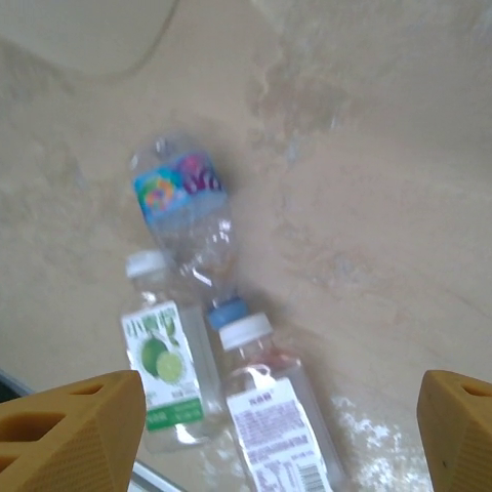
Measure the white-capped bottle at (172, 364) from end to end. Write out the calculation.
Actual size ≈ 15.3 cm
Edges: (150, 252), (188, 445)
Size in pixels = √((188 − 150)² + (445 − 252)²) = 197 px
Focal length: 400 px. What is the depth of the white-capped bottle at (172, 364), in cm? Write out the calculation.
Depth = focal length × actual size / size in pixels = 400 × 15.3 / 197 = 31.1 cm
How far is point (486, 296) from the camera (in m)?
0.29
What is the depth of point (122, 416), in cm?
8.3
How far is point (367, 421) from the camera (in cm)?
30.7
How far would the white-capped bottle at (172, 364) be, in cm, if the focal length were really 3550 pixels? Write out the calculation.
Depth = focal length × actual size / size in pixels = 3550 × 15.3 / 197 = 275.7 cm
